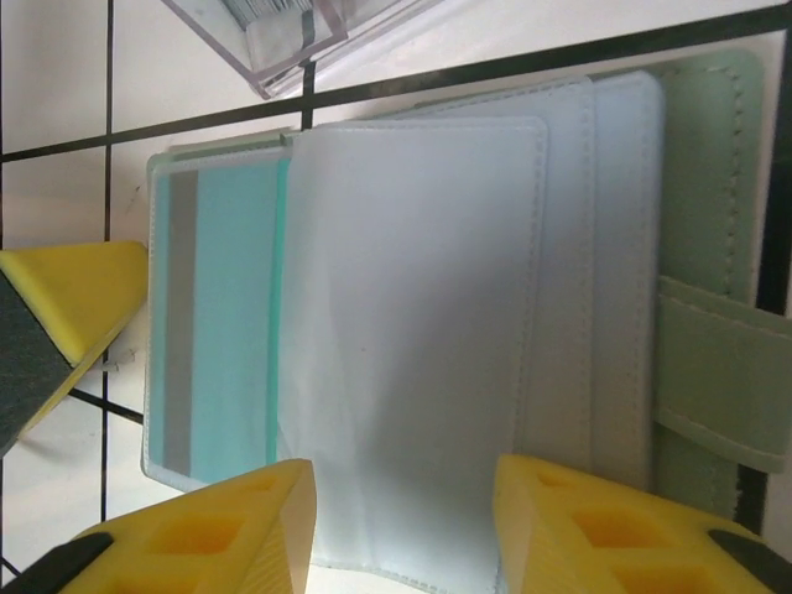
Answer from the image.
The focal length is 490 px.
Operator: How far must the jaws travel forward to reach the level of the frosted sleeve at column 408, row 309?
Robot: Something like 0.7 inches.
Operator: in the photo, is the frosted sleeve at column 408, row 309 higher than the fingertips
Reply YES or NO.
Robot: YES.
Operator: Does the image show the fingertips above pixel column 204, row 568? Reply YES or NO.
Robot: YES.
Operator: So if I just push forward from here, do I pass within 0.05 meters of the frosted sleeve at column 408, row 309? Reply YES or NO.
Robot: YES
